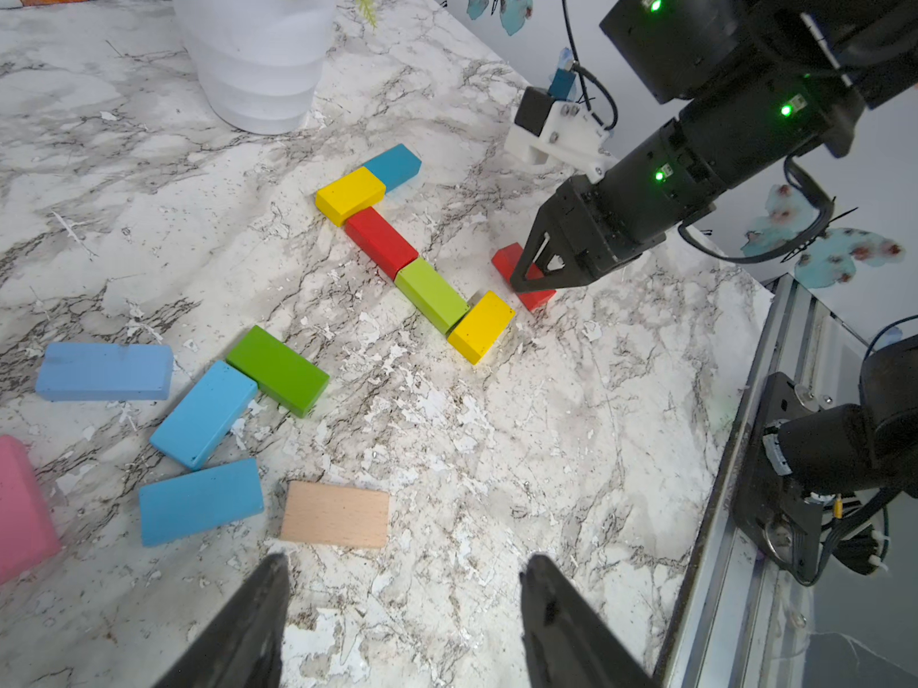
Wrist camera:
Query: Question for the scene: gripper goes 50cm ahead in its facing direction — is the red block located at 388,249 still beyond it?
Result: No
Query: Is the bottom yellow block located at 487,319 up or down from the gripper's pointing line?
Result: Down
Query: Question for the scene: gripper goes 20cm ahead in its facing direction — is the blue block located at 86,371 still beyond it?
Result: No
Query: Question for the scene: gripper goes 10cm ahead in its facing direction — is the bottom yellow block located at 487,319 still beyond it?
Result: Yes
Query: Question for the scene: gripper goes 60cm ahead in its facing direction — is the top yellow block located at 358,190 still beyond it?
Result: No
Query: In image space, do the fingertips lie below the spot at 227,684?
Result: No
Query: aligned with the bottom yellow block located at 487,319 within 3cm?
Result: No
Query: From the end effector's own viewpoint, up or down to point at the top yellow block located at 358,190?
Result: Up
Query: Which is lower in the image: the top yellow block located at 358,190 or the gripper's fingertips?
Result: The gripper's fingertips
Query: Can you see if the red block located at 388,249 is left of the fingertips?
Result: Yes
